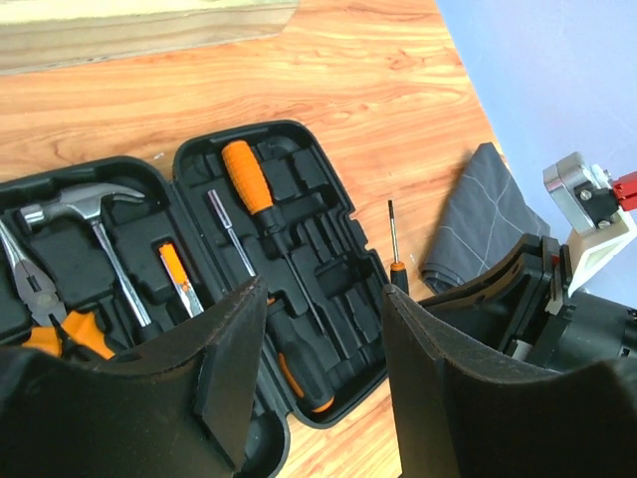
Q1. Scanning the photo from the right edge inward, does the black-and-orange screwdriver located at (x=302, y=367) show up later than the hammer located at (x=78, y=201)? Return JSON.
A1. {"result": "no"}

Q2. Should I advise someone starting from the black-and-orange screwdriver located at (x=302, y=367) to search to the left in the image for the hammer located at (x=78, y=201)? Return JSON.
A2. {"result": "yes"}

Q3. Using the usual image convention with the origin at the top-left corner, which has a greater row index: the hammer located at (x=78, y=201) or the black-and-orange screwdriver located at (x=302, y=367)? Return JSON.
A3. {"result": "the black-and-orange screwdriver"}

